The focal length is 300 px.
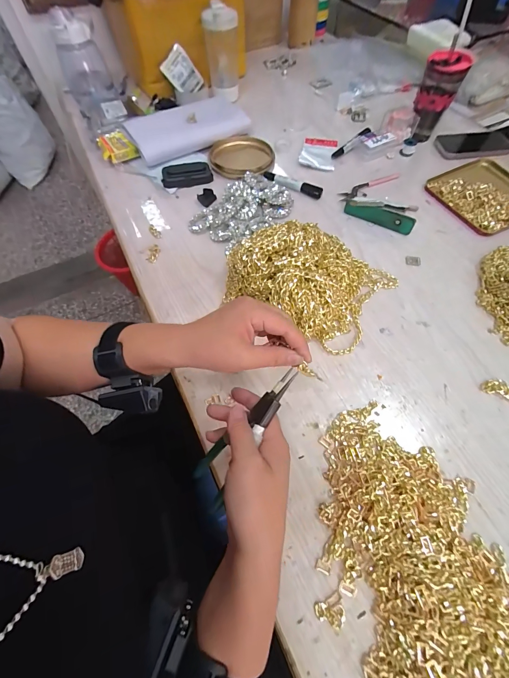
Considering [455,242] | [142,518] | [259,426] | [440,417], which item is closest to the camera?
[259,426]

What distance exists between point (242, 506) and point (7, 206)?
2.266 metres

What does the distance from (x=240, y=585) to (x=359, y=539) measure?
0.172 m

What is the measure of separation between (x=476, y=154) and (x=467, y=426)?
0.626 meters

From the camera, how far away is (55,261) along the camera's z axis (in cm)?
154.9

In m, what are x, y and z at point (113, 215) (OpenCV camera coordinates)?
(-0.296, -0.261, 0.624)

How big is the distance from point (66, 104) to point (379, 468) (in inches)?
44.35

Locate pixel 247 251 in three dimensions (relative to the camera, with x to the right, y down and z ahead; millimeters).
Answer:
(-11, -136, 461)

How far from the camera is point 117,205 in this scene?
0.630m

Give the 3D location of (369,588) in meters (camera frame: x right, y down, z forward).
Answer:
(0.124, 0.269, 0.321)

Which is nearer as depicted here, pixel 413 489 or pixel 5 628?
pixel 5 628

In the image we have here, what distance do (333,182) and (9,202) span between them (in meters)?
2.013

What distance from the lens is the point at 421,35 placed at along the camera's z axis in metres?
0.803

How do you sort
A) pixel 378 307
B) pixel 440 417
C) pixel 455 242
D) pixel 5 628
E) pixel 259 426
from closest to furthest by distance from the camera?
1. pixel 5 628
2. pixel 259 426
3. pixel 440 417
4. pixel 378 307
5. pixel 455 242

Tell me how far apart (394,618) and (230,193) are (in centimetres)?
68.1

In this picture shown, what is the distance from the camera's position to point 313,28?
948 mm

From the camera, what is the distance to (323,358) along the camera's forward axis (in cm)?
45.3

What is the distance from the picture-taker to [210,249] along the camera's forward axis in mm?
565

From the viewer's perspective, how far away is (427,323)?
1.580ft

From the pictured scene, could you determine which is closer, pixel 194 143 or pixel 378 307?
pixel 378 307

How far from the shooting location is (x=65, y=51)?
72.9cm

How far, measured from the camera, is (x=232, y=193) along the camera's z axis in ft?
1.966

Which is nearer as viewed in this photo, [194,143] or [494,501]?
[494,501]
